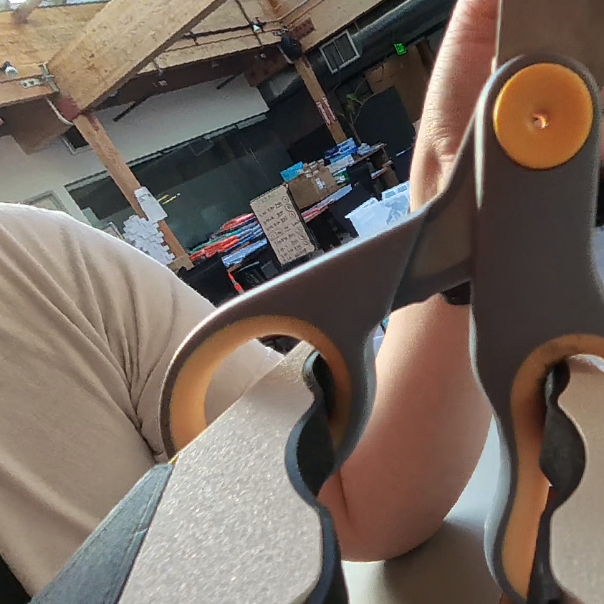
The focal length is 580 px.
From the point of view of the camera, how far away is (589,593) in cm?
6.0

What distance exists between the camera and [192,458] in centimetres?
9.7

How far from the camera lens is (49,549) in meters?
0.34

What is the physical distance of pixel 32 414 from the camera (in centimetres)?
35.7

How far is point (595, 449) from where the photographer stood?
0.270 feet

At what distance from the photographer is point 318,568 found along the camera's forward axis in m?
0.07

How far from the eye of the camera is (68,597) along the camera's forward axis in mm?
76
